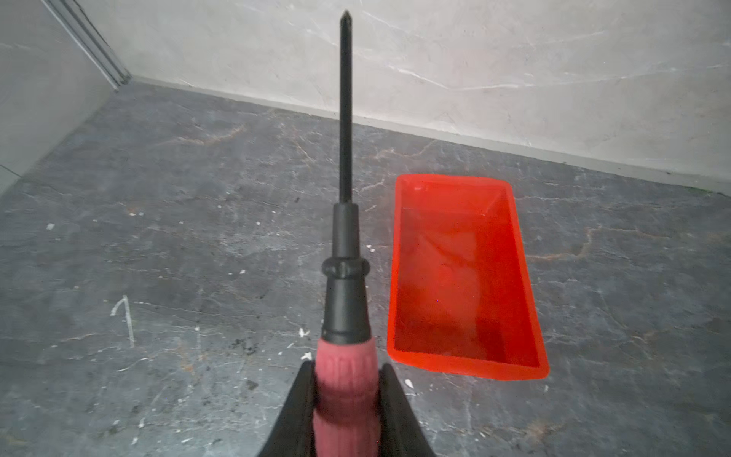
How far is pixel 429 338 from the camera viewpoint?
28.2 cm

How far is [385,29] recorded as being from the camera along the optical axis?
13.88 inches

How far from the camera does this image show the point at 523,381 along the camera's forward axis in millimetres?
260

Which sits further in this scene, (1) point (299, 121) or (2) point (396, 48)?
(1) point (299, 121)

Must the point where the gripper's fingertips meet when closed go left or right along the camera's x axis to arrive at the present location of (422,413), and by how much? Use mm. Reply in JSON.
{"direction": "right", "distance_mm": 71}

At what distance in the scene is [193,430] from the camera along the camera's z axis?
0.847 ft

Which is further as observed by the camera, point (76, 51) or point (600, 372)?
point (76, 51)

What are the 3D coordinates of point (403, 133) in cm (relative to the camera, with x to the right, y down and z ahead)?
(8.9, -15.1, 43.5)

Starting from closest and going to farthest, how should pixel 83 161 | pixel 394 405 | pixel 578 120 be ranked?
pixel 394 405
pixel 578 120
pixel 83 161

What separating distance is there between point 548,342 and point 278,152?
0.438 meters

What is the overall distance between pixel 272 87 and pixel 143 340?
43.5 centimetres

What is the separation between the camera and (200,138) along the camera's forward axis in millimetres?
463

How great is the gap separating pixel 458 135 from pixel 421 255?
0.731 feet

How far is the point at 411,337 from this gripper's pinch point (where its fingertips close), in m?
0.210

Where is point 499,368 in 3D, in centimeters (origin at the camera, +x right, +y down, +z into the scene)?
(12.5, 11.1, 21.4)

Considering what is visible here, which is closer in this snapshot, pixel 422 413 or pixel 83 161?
pixel 422 413

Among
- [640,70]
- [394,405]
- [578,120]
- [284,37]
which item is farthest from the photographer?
[284,37]

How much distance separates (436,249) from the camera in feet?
1.078

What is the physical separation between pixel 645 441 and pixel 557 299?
0.124 meters

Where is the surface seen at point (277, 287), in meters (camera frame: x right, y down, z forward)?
(-0.092, 0.070, 0.322)

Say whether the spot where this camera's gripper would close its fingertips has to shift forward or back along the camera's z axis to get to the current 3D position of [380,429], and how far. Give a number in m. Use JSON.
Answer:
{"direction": "back", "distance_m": 0.018}

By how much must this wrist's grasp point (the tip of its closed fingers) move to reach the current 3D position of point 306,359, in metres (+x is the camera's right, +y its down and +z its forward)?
(-0.048, 0.086, 0.188)

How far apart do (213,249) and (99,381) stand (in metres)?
0.175

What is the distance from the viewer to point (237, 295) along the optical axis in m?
0.321

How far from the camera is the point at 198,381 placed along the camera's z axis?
0.279m

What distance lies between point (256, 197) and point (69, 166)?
1.191 ft

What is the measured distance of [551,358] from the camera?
0.268 meters
